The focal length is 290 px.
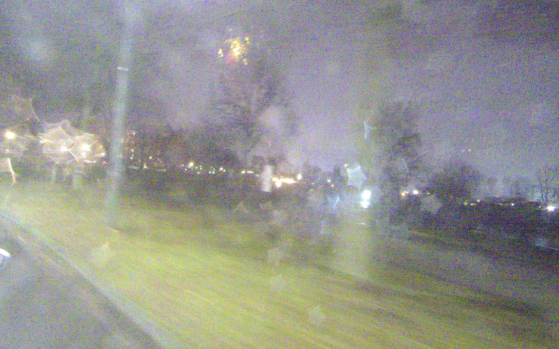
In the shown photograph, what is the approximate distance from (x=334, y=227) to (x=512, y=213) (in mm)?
9985

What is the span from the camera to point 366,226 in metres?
3.86

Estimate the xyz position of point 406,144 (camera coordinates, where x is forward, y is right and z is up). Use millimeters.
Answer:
(29997, 13145, 3779)

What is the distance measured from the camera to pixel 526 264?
23.2 ft

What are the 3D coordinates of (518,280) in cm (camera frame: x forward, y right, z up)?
(568, 469, -187)

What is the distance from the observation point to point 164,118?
10902 millimetres

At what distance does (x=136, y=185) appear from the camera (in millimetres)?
17865

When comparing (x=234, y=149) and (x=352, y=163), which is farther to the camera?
(x=234, y=149)

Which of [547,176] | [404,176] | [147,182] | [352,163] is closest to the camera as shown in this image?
[352,163]

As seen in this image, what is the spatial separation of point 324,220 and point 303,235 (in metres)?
3.66

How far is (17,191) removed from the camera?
10.7 meters

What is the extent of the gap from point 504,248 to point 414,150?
72.3ft

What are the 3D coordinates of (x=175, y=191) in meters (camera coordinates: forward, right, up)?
(16.48, -6.03, -0.51)

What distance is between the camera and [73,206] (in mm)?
8462

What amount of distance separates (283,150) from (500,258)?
44.4 ft

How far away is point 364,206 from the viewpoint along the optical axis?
386cm

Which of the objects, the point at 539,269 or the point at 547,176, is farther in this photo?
the point at 547,176

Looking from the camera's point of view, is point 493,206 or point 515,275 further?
point 493,206

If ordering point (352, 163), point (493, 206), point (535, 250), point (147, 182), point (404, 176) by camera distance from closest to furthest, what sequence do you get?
point (352, 163) → point (535, 250) → point (493, 206) → point (147, 182) → point (404, 176)

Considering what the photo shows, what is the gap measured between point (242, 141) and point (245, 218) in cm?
779

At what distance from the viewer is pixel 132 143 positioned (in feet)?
74.0

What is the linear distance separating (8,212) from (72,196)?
296 centimetres

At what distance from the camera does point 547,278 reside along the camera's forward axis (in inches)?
235
